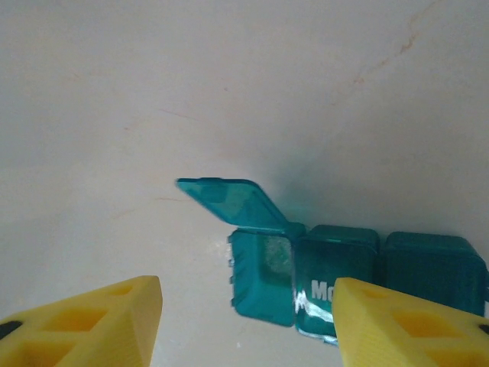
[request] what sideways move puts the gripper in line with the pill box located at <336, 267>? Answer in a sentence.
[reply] Lining my fingers up with the pill box located at <336, 267> takes a sideways move of 3.1cm right.
